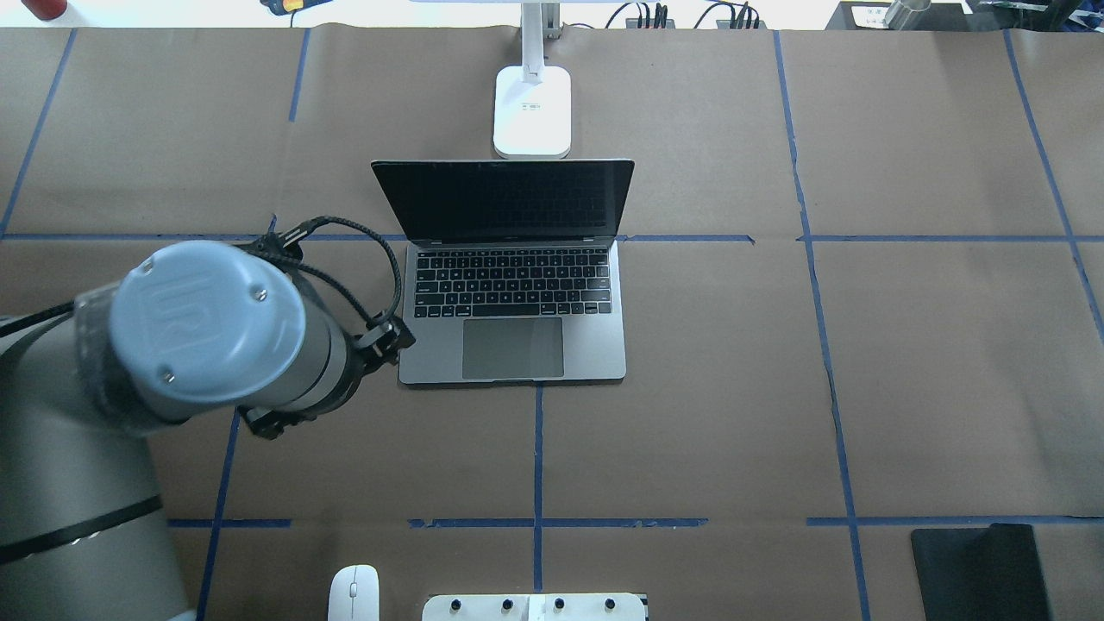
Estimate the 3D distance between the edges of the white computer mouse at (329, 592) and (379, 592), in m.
0.059
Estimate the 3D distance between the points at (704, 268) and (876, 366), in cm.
26.9
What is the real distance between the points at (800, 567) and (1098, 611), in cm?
36.0
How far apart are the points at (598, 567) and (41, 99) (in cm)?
112.7
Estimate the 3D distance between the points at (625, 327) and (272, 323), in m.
0.607
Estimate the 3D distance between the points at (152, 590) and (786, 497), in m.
0.686
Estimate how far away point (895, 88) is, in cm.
99.7
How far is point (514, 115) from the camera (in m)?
0.948
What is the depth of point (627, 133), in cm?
96.9
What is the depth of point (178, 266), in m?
0.284
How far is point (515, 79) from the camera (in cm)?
97.3
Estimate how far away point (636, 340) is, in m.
0.844
